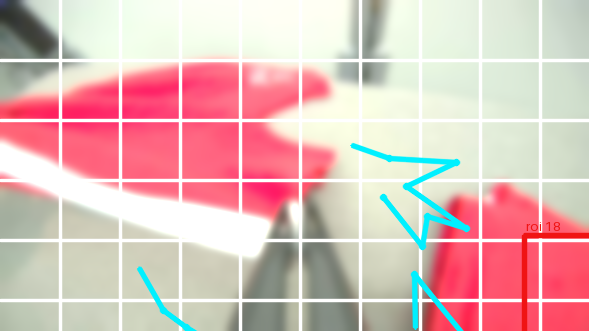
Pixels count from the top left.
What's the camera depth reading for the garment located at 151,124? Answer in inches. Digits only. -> 9.2
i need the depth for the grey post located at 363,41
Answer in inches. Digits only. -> 18.8
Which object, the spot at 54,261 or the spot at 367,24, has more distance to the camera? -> spot at 367,24
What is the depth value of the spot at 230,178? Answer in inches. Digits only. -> 7.4
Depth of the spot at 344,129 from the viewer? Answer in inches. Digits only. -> 9.5
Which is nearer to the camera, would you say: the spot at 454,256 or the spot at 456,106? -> spot at 454,256
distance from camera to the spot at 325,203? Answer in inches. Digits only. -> 7.8
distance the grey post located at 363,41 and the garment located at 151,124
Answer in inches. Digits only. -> 17.8
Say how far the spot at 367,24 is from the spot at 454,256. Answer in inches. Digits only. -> 18.8
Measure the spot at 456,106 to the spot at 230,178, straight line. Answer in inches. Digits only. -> 10.0
